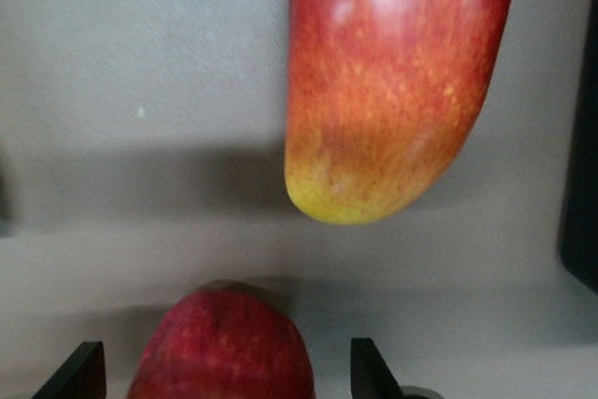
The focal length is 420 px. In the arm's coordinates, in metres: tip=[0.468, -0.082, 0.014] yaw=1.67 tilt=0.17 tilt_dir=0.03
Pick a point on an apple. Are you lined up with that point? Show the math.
Apple: pixel (219, 371)
Spot straight below the gripper: (230, 349)
Gap right in the picture: about -0.001 m
Gap up in the picture: about 0.012 m, ignoring height (the point only appears below the landing spot because of the viewpoint)
Picture right, in the arm's axes = (cos(yaw), sin(yaw)) = (cos(1.67), sin(1.67)) = (-0.099, 0.995)
Picture up, in the arm's axes = (-sin(yaw), cos(yaw)) = (-0.995, -0.099)
Move = gap right * picture right + gap up * picture up = -0.001 * (-0.099, 0.995) + 0.012 * (-0.995, -0.099) = (-0.012, -0.002) m
New position = tip + move = (0.468, -0.082) + (-0.012, -0.002) = (0.456, -0.084) m
Length of the move = sqrt((-0.012)^2 + (-0.002)^2) = 0.012 m
Lined up (within 0.02 m)? 0.012 < 0.02, so yes
